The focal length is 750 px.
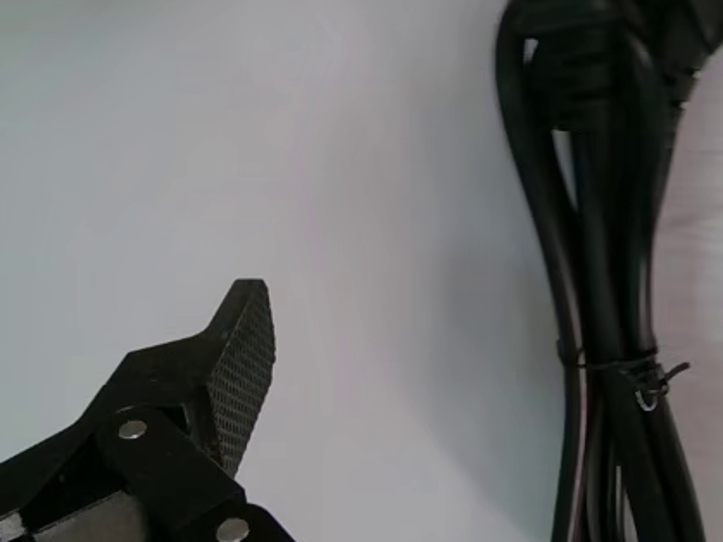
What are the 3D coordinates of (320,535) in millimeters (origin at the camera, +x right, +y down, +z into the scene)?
(-12, 85, 247)

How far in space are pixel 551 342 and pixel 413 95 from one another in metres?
0.07

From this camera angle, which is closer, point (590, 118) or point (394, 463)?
point (590, 118)

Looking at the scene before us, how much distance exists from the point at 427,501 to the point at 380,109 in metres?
0.12

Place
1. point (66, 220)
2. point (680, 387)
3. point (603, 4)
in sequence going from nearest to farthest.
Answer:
1. point (603, 4)
2. point (680, 387)
3. point (66, 220)

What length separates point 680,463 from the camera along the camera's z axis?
0.16 metres

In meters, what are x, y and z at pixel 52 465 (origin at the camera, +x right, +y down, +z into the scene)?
(-0.041, 0.026, 0.109)

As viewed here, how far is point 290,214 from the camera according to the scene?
213 millimetres

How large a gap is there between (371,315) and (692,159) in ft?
0.31

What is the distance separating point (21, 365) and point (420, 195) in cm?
16.8

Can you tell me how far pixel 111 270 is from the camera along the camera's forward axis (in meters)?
0.25

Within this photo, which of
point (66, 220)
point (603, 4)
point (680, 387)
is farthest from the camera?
point (66, 220)

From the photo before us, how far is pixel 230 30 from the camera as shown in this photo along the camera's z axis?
7.99 inches

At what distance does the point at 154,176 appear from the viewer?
0.23 m

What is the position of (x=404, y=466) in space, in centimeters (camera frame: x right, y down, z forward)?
(1.3, 5.8, 22.4)

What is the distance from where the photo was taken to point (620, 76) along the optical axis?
133mm

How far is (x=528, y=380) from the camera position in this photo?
0.20 metres

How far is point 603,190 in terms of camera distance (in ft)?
0.47

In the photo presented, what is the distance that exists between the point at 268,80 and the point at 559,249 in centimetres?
9.4

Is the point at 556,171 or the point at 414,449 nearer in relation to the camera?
the point at 556,171

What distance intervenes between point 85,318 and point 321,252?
0.10 meters

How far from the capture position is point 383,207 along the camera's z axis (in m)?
0.20
